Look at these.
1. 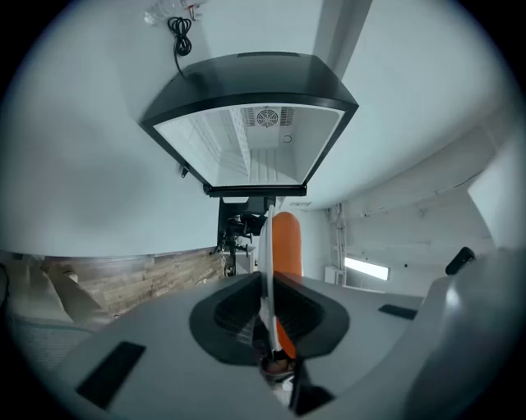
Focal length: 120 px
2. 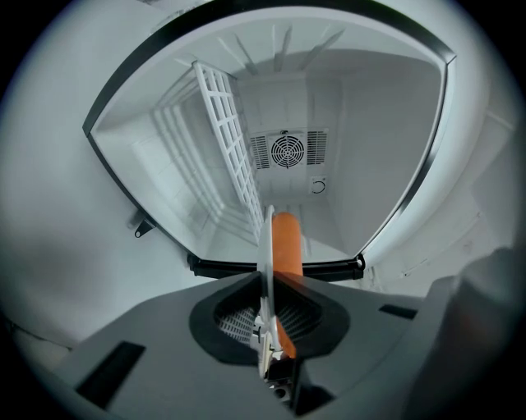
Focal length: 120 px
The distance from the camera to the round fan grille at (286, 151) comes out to 31 cm.
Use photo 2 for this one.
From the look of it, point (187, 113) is 24 cm from the camera.
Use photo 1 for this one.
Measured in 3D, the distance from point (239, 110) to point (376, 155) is 128 cm.
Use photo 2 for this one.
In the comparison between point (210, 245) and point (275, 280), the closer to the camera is point (275, 280).
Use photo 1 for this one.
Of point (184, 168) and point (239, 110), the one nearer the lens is point (239, 110).
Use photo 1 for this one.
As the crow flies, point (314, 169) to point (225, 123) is 43 cm.
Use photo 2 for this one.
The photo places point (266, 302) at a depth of 10 cm.
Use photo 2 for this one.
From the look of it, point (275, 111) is 24 cm from the camera.
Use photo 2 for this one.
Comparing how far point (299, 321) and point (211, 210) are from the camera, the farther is point (211, 210).
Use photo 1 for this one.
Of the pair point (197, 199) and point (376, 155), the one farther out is point (376, 155).
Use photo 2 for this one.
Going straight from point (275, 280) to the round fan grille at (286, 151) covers 31 cm.
